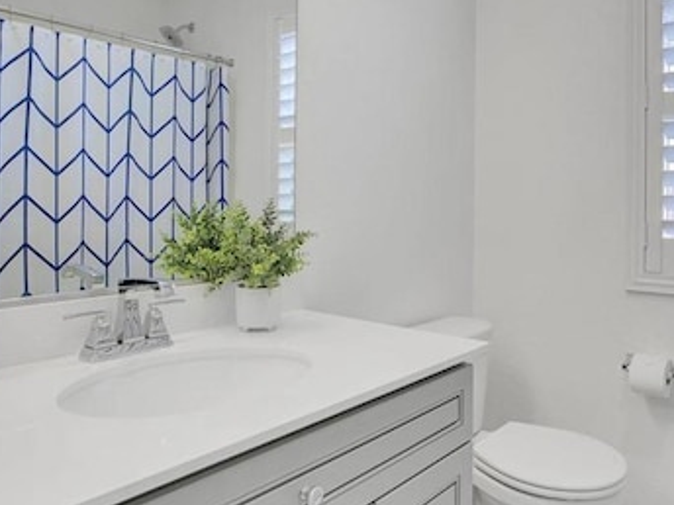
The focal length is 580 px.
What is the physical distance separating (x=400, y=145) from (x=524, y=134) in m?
0.55

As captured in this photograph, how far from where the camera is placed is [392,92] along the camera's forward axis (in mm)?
1980

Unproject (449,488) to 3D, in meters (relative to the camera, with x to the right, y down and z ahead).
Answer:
(0.25, 0.51, 1.30)

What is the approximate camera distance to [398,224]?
205 centimetres

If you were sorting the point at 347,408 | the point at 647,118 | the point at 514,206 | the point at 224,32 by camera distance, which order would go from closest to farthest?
the point at 347,408
the point at 224,32
the point at 647,118
the point at 514,206

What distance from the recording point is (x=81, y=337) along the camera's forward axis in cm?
134

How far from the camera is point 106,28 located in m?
1.36

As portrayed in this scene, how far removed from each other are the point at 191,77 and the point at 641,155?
1.46 meters

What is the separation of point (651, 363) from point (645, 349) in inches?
4.2

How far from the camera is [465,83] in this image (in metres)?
2.30

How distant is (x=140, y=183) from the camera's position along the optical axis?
1434 mm

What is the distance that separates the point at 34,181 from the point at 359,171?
933mm

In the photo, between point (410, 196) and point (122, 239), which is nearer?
point (122, 239)

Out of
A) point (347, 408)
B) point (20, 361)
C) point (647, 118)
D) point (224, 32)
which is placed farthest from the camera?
point (647, 118)

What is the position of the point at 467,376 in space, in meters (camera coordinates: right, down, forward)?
(0.31, 0.29, 1.34)

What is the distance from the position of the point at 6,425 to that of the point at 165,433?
0.78ft

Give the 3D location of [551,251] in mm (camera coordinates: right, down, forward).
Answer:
(832, -5, 2150)

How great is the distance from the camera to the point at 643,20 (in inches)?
71.4

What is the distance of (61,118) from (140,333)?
482 mm

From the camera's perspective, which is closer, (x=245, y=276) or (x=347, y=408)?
(x=347, y=408)

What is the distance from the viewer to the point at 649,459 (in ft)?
6.40

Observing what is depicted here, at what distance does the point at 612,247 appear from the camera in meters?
1.98

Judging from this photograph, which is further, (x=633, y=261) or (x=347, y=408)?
(x=633, y=261)
